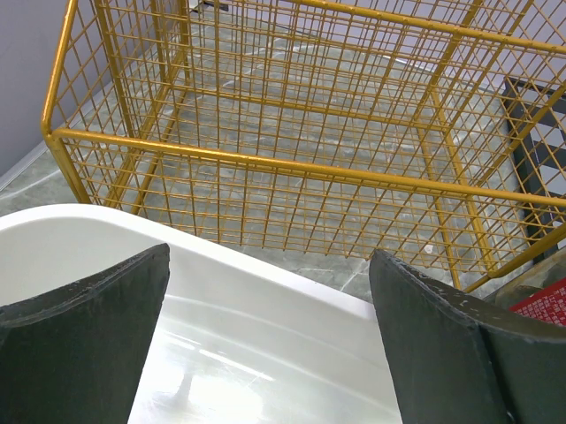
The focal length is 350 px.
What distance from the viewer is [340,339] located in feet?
0.565

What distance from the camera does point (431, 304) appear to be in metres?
0.088

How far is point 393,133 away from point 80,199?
0.973 feet

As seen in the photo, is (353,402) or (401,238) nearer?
(353,402)

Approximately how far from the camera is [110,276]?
0.349 ft

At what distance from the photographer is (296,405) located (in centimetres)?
20.0

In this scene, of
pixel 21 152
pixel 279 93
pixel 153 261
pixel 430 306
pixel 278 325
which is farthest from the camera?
pixel 279 93

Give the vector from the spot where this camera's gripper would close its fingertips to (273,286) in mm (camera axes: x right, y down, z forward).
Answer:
(2, 16, 11)

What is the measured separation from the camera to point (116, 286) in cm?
10.4

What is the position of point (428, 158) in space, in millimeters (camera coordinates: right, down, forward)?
(146, -56, 344)

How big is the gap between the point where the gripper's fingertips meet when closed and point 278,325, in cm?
5.5

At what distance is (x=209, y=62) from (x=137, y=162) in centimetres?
17.1

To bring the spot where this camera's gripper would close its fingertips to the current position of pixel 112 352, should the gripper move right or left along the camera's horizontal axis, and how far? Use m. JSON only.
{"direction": "left", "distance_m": 0.044}

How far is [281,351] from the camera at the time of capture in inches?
8.03

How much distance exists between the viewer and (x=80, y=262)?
0.615 ft

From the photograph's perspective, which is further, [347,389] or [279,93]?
[279,93]

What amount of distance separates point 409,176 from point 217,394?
24.7cm

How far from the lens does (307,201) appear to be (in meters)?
0.291

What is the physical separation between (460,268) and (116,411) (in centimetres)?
25.6

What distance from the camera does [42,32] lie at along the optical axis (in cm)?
29.6

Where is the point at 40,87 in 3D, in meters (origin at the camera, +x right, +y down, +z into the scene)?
(-0.219, -0.115, 0.310)

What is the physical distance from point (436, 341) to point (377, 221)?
0.211 metres

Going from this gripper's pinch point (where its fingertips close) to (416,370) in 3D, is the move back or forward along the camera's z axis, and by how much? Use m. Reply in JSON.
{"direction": "back", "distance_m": 0.052}

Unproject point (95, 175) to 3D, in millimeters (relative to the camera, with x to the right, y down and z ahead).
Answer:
(-150, -32, 278)

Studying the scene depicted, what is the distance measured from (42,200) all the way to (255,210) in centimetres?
16.0

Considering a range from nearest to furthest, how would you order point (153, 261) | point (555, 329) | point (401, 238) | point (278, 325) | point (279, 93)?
point (555, 329), point (153, 261), point (278, 325), point (401, 238), point (279, 93)
